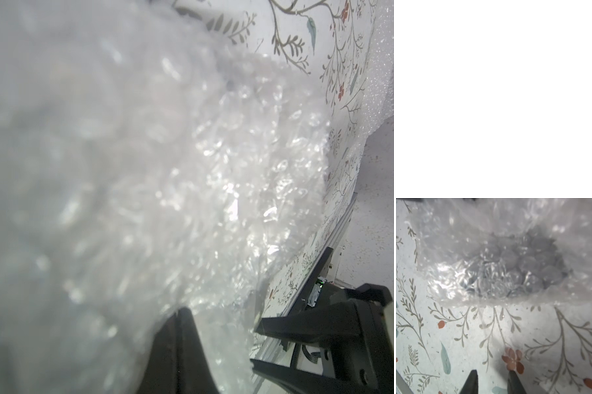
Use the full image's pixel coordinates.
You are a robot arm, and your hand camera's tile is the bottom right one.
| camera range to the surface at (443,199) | 78mm |
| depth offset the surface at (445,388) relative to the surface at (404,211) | -26mm |
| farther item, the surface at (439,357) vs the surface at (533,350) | The surface at (439,357) |
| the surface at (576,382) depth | 81mm |
